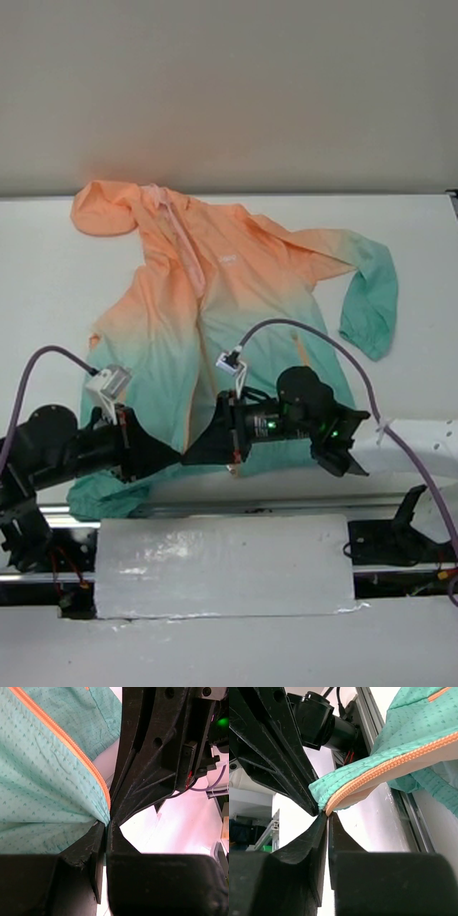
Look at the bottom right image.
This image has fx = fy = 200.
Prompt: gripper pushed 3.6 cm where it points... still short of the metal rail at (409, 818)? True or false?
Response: True.

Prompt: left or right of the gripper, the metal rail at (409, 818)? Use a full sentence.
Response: For alignment with the metal rail at (409, 818), the direction of travel is right.

